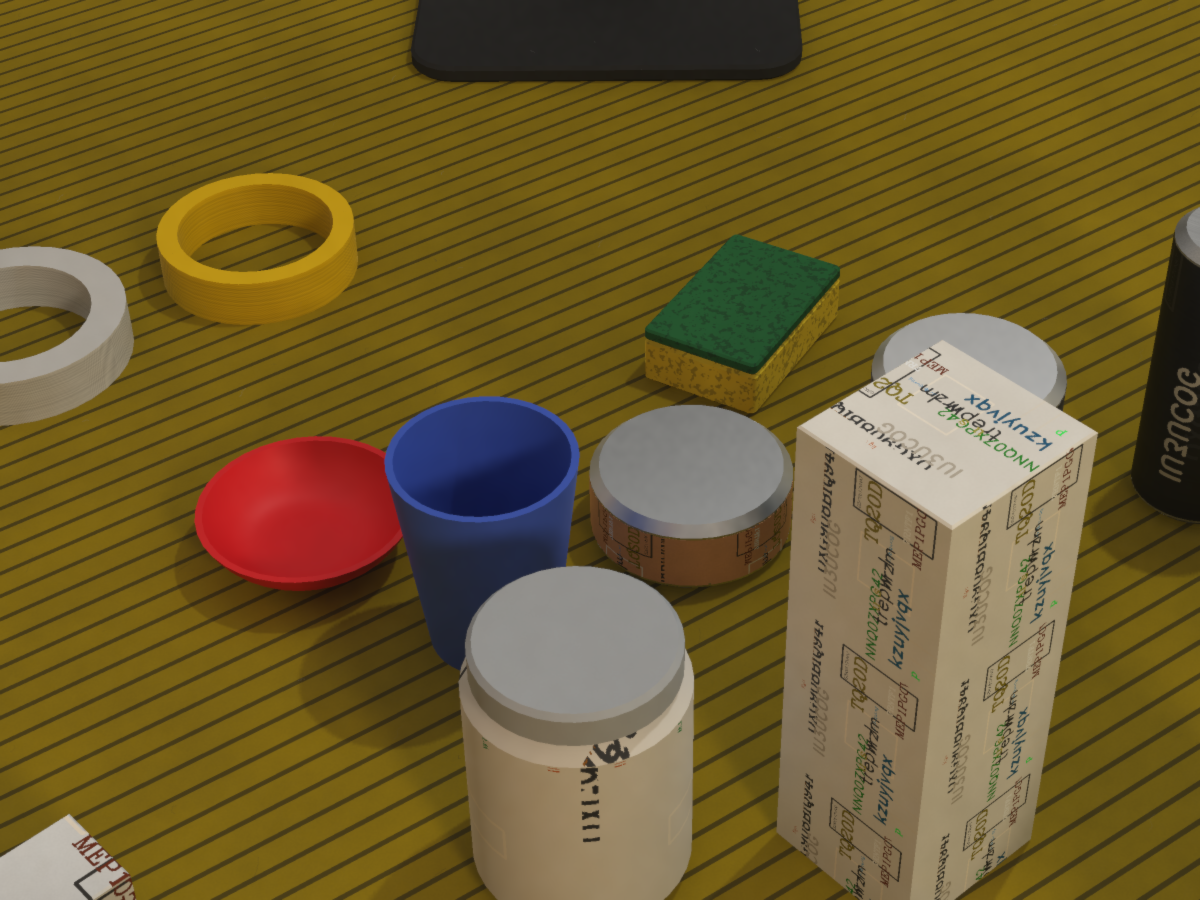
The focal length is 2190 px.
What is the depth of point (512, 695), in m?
0.708
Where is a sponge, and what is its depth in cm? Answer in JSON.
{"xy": [742, 323], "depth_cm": 99.3}
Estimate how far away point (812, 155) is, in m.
1.154
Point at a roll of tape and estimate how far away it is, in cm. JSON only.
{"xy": [263, 287], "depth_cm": 103.6}
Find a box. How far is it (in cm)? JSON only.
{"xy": [926, 624], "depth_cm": 67.2}
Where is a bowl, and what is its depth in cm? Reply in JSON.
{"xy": [300, 513], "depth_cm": 93.8}
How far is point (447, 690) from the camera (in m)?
0.862
